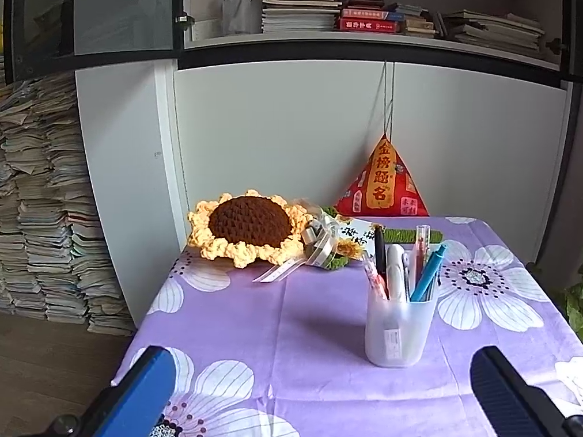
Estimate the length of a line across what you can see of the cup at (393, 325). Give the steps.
Real size ~ 6.7 cm
Edges: (366, 323), (430, 328)
Size in the image = sqrt((430 - 366)**2 + (328 - 323)**2) = 64 px
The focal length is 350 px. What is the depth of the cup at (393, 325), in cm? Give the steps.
Distance from the camera = focal length * real size / size in the image = 350 * 6.7 / 64 = 36.6 cm
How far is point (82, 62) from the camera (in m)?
0.37
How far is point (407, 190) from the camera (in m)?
0.73
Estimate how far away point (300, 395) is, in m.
0.33
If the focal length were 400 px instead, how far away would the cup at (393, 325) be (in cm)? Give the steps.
Distance from the camera = focal length * real size / size in the image = 400 * 6.7 / 64 = 41.9 cm
